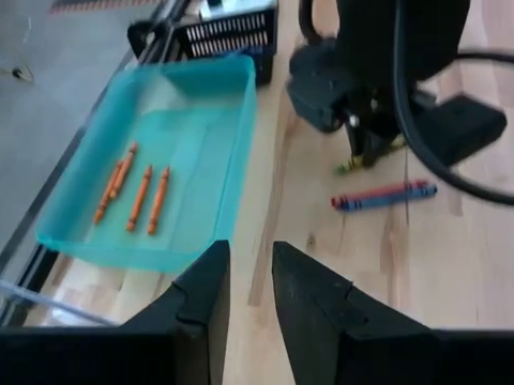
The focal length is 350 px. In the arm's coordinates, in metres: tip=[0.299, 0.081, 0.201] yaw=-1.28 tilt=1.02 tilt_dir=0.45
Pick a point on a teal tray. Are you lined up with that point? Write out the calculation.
Teal tray: pixel (178, 106)
Spot straight below the gripper: (302, 374)
Error right in the picture ≈ -0.120 m
Error up in the picture ≈ 0.338 m
Picture right, in the arm's axes = (cos(yaw), sin(yaw)) = (cos(-1.28), sin(-1.28)) = (0.287, -0.958)
Picture up, in the arm's axes = (-sin(yaw), cos(yaw)) = (0.958, 0.287)
Move = error right * picture right + error up * picture up = -0.120 * (0.287, -0.958) + 0.338 * (0.958, 0.287) = (0.289, 0.212) m
Target = tip + move = (0.299, 0.081) + (0.289, 0.212) = (0.588, 0.293) m
Length of the move = sqrt(0.289^2 + 0.212^2) = 0.358 m
Lined up (within 0.02 m)? 0.358 >= 0.02, so no
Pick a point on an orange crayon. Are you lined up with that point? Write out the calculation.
Orange crayon: pixel (149, 170)
Spot straight below the gripper: (302, 374)
Error right in the picture ≈ -0.150 m
Error up in the picture ≈ 0.230 m
Picture right, in the arm's axes = (cos(yaw), sin(yaw)) = (cos(-1.28), sin(-1.28)) = (0.287, -0.958)
Picture up, in the arm's axes = (-sin(yaw), cos(yaw)) = (0.958, 0.287)
Move = error right * picture right + error up * picture up = -0.150 * (0.287, -0.958) + 0.230 * (0.958, 0.287) = (0.177, 0.210) m
Target = tip + move = (0.299, 0.081) + (0.177, 0.210) = (0.476, 0.291) m
Length of the move = sqrt(0.177^2 + 0.210^2) = 0.275 m
Lined up (within 0.02 m)? 0.275 >= 0.02, so no
